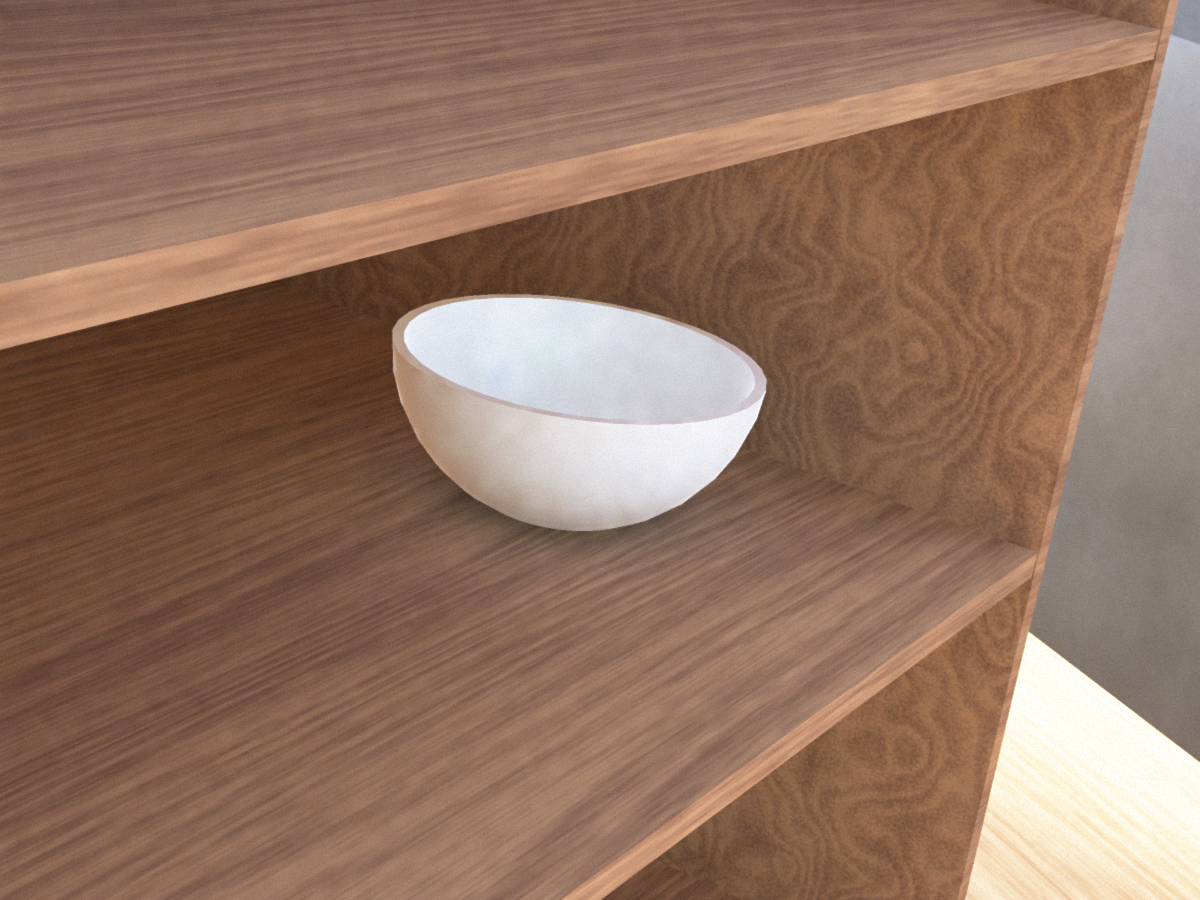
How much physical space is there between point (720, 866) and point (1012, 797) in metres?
0.14

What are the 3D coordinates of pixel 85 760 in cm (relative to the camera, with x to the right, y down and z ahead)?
(-9.6, 5.8, 39.5)

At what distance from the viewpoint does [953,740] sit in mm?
585

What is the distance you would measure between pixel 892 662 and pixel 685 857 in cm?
18.0

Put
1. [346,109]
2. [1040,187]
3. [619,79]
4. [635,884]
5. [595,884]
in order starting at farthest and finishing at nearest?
[635,884] > [1040,187] > [595,884] > [619,79] > [346,109]

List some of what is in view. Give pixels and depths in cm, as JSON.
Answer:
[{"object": "bowl", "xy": [579, 380], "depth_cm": 57.5}]

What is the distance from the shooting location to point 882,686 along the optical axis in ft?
1.59

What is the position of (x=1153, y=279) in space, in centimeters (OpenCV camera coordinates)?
(25.6, -7.9, 98.3)

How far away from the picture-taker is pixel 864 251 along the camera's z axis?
56.5 cm

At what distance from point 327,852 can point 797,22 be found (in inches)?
7.66

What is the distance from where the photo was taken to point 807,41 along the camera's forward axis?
1.382ft

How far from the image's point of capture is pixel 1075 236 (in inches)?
20.95

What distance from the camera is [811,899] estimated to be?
623 mm

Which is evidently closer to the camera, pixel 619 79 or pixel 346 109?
pixel 346 109

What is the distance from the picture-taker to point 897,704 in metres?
0.59

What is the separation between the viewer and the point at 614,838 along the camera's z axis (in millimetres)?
396

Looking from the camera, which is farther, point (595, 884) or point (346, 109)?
point (595, 884)

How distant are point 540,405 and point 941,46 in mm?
174
